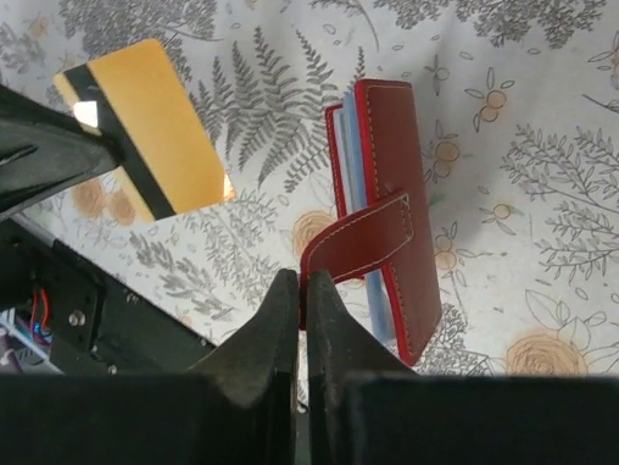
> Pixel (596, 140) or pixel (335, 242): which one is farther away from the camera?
pixel (596, 140)
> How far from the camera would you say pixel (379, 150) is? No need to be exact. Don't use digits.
eight inches
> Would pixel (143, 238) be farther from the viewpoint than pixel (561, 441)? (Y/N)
Y
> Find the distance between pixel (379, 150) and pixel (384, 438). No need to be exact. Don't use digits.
seven inches
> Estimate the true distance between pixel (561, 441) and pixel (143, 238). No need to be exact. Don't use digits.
sixteen inches
